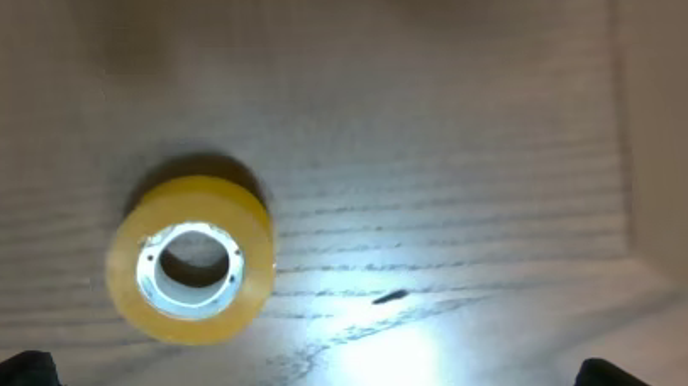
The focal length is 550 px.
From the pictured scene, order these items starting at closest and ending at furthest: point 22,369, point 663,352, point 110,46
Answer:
1. point 22,369
2. point 110,46
3. point 663,352

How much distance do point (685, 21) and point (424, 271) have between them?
12.2 centimetres

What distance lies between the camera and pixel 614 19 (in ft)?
0.611

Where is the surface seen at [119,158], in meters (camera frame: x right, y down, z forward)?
(-0.077, -0.012, 0.183)

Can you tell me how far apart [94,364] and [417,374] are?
0.415 feet

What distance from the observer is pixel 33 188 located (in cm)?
18.3

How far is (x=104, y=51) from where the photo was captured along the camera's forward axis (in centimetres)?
17.2

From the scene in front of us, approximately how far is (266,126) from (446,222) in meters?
0.073

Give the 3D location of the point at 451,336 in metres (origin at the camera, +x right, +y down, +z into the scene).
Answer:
(0.042, 0.056, 0.217)

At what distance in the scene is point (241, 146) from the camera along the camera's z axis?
186mm

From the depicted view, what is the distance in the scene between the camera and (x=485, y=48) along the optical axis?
18.5 cm

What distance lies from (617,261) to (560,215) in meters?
0.032

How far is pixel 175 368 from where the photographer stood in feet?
0.688

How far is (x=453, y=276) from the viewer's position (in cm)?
20.9

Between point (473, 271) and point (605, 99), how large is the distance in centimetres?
7.6

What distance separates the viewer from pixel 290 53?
0.179 metres

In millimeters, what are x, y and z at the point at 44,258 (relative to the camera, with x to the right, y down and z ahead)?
(-107, 23, 191)

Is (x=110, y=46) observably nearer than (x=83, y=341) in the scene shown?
Yes

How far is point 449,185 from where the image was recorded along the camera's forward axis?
0.650ft

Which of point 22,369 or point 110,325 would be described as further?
point 110,325

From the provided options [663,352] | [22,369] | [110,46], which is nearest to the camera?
[22,369]

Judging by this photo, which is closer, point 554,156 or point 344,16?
point 344,16

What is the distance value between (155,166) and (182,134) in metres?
0.015
